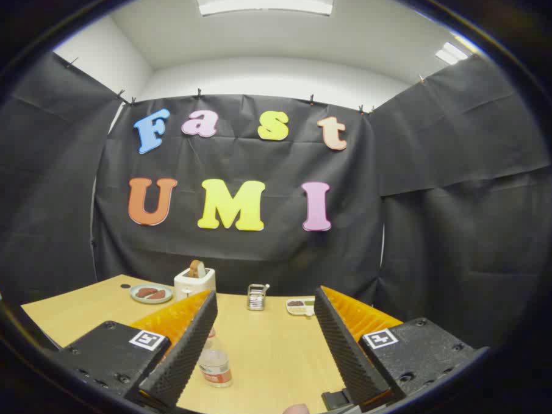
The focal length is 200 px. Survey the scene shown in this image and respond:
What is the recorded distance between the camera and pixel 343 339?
0.241 feet

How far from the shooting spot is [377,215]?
104.3 cm

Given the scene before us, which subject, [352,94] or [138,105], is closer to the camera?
[138,105]

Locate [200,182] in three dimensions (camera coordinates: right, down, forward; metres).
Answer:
(-0.408, -0.158, 1.004)

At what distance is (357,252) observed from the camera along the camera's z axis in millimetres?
993

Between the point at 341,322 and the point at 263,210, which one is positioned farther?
the point at 263,210

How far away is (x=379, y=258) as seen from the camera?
99.9cm

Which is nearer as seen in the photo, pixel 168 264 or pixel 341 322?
pixel 341 322

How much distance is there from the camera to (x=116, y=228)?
85.7 centimetres

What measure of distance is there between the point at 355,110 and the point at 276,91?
60.7 cm

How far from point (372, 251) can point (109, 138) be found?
1881mm

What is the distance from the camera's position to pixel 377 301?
0.93 meters

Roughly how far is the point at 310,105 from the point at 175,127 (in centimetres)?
91.6

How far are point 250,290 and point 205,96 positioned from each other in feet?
4.62

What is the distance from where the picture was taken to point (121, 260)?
84.7 cm

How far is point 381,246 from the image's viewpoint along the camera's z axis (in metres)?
1.01

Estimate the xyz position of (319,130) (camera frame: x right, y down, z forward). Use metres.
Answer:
(0.281, -0.548, 1.127)
